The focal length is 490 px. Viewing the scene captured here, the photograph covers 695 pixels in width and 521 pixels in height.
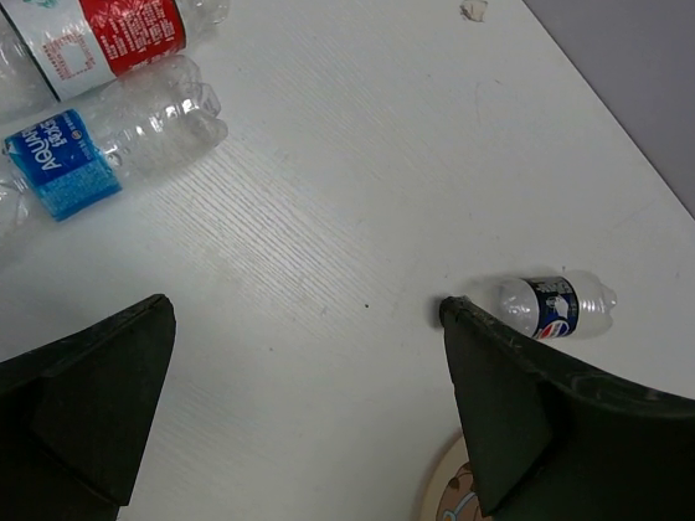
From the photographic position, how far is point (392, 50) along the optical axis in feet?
1.357

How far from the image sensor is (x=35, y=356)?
9.3 cm

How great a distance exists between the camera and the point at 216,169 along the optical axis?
1.175 ft

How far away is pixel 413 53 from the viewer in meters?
0.422

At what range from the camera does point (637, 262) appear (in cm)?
54.1

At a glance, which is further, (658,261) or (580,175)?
(658,261)

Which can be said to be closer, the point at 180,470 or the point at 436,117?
the point at 180,470

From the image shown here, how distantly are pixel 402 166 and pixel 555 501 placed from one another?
36.2 cm

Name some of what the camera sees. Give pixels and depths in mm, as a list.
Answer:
- small white scrap [473,9]: 445 mm
- small dark-labelled bottle [551,305]: 418 mm
- red-labelled bottle [87,25]: 267 mm
- blue-labelled bottle [75,168]: 268 mm

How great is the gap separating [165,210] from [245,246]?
6.3cm

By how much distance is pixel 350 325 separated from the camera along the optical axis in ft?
1.329

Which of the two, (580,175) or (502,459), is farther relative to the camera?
(580,175)

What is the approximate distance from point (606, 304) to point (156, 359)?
0.414 meters

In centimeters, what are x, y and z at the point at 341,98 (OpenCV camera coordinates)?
(-0.5, -13.3, 39.6)

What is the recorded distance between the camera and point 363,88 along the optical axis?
1.325 ft

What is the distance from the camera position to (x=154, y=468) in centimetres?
34.6

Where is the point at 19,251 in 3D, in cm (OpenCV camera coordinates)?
(-21.6, -0.6, 30.8)

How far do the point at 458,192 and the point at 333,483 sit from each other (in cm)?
27.2
